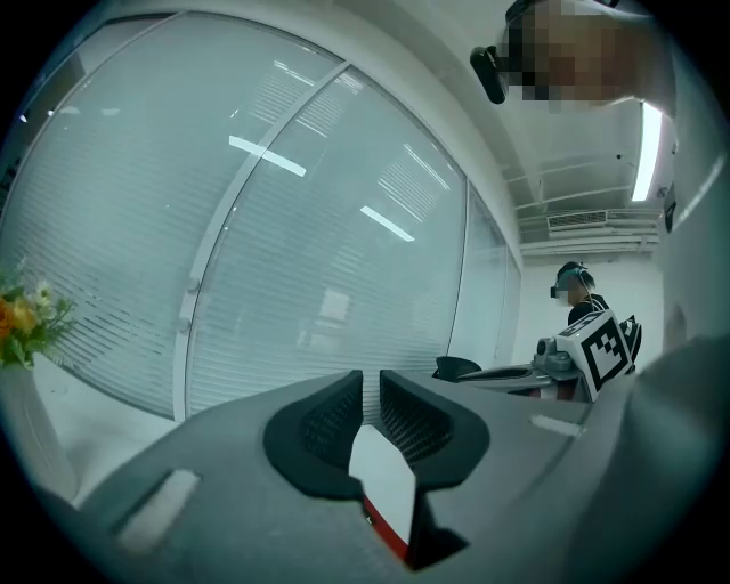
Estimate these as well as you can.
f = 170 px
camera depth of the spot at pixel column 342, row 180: 53.8 cm
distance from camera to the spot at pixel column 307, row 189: 47.2 cm
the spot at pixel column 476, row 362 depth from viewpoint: 116.0 cm
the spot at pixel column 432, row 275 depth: 80.6 cm
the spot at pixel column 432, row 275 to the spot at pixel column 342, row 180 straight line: 57.7 cm
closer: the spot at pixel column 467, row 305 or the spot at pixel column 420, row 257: The spot at pixel column 420, row 257
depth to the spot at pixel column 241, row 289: 38.6 cm
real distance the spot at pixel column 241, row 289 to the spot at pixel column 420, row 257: 69.2 cm
